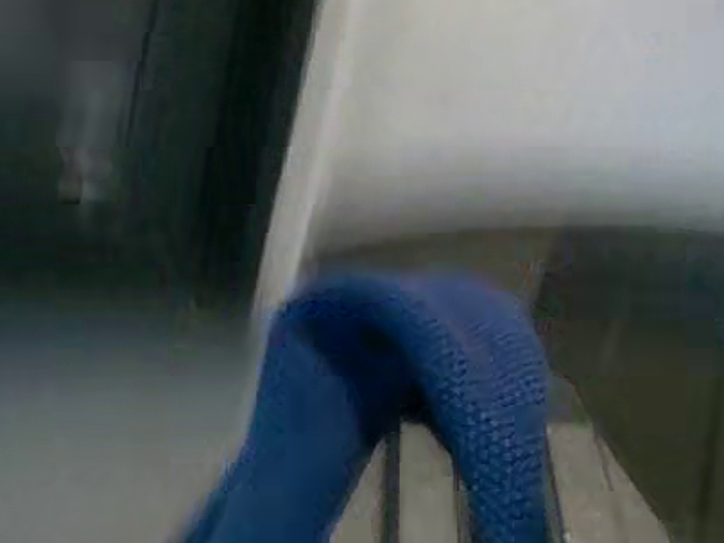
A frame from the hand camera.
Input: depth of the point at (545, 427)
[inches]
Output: 3.1 in
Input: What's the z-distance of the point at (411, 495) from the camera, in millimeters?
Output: 71 mm
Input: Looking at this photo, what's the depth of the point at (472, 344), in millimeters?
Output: 83 mm
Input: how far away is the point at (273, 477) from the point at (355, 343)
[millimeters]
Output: 22 mm
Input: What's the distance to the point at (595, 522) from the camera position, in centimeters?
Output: 6.9 cm
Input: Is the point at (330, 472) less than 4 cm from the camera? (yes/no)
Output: no
